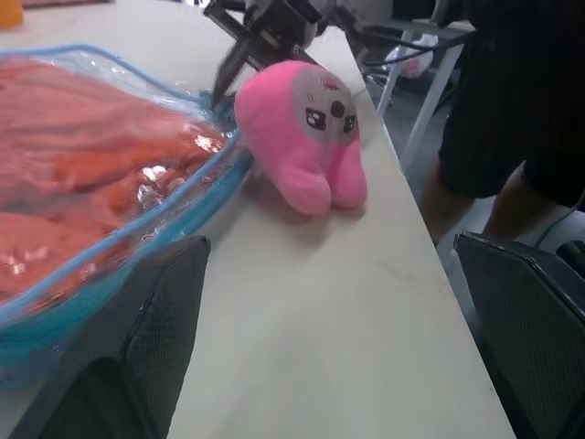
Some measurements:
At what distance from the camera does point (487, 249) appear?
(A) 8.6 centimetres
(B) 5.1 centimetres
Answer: A
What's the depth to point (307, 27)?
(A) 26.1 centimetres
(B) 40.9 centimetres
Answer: A
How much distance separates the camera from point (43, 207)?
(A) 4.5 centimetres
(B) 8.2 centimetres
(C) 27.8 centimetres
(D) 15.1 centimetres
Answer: D
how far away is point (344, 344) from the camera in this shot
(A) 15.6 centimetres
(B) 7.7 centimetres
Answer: A
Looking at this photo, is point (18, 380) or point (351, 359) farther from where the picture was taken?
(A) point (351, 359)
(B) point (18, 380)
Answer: A
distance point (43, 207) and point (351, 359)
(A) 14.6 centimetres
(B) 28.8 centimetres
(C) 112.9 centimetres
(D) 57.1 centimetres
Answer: A
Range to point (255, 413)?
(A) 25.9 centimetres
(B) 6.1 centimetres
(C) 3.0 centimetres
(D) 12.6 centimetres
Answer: D
